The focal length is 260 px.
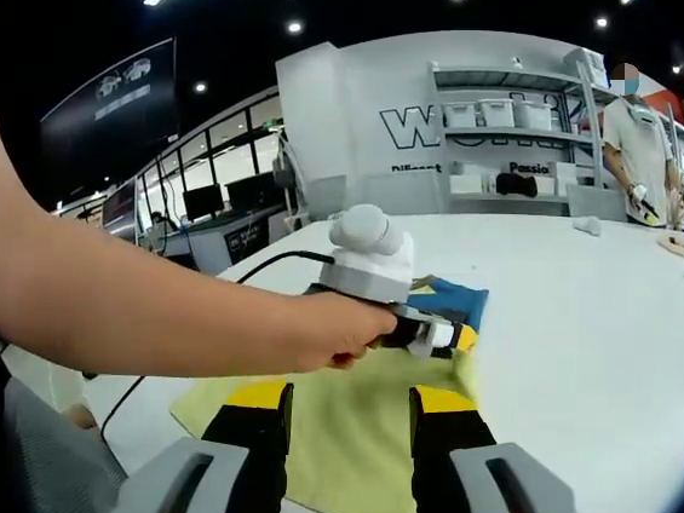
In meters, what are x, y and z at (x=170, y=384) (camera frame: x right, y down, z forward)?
(-0.255, 0.185, 0.280)

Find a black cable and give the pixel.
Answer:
[264, 264]

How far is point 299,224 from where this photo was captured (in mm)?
2767

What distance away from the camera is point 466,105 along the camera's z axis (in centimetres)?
164.5

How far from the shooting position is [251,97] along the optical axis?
3.262 meters

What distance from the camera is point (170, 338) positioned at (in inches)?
4.14

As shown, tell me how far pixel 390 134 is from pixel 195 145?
3.774 m

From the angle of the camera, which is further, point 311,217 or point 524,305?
point 311,217

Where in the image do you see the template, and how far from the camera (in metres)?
(349, 451), 0.179 metres

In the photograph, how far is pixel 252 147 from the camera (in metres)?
3.602

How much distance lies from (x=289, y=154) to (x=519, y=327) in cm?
264.7

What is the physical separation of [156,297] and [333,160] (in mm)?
2630

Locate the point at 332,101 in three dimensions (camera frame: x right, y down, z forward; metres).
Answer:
(-0.096, -1.638, 2.331)

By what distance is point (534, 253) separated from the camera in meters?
0.510

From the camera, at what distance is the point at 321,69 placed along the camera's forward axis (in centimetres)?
223.1

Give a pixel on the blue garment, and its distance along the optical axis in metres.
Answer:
(452,297), 0.393 metres

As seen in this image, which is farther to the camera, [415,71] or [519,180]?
[415,71]

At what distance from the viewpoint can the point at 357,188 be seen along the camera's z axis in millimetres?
2525

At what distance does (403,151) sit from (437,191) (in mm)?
1383

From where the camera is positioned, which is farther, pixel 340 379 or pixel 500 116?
pixel 500 116
